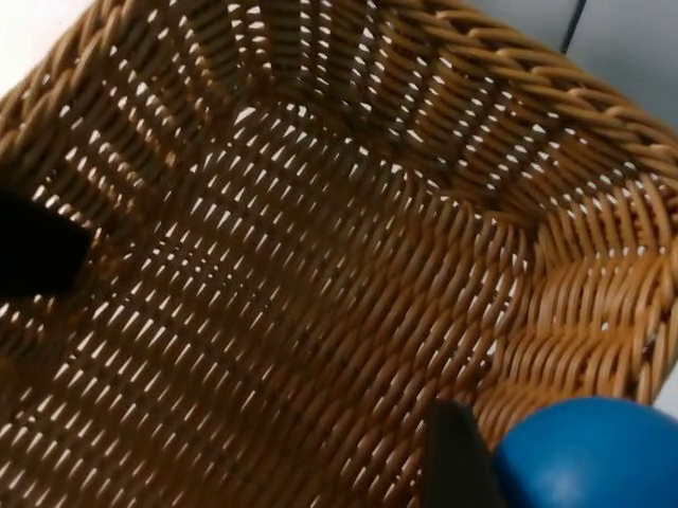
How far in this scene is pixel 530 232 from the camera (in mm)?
284

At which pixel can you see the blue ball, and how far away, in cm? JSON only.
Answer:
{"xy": [593, 456], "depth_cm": 10.9}

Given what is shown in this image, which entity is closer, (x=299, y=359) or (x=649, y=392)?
(x=649, y=392)

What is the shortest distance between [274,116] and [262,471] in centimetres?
15.6

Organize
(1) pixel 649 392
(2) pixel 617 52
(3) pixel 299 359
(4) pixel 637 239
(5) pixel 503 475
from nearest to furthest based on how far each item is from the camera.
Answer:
1. (5) pixel 503 475
2. (1) pixel 649 392
3. (4) pixel 637 239
4. (3) pixel 299 359
5. (2) pixel 617 52

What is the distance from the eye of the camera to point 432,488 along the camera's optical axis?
8.4 cm

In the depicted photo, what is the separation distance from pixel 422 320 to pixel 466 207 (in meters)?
0.06

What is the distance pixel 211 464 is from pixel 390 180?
5.77 inches

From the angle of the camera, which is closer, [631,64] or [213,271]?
[213,271]

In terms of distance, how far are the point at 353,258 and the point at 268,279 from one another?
0.126 ft

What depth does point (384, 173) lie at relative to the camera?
30.1 cm

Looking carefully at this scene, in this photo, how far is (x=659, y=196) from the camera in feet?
0.72

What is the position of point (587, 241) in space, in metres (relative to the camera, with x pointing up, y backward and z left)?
(0.012, -0.250, -0.096)

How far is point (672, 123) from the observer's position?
1.588ft

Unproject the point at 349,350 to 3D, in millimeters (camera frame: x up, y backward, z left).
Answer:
(-33, -272, -5)

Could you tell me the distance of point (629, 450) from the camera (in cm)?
10.8

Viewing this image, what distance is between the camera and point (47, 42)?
0.46 m

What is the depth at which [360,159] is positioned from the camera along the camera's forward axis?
30.2 centimetres
